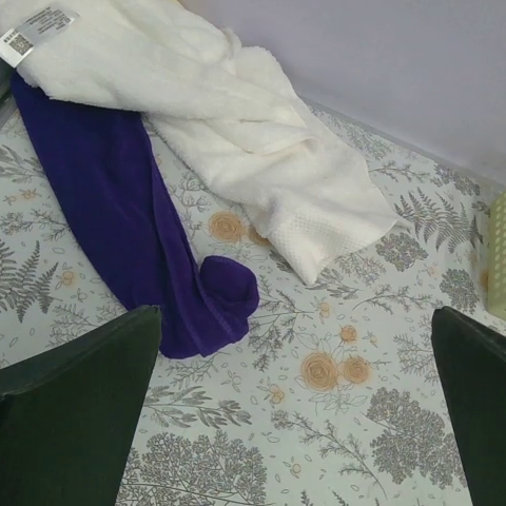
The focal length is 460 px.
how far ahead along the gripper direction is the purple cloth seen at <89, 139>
Approx. 31.1cm

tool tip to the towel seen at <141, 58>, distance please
Approx. 42.9cm

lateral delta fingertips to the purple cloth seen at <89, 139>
22.0cm to the left

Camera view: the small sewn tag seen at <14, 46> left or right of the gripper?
Left

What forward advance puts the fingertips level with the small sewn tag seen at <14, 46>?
Approx. 34.1cm

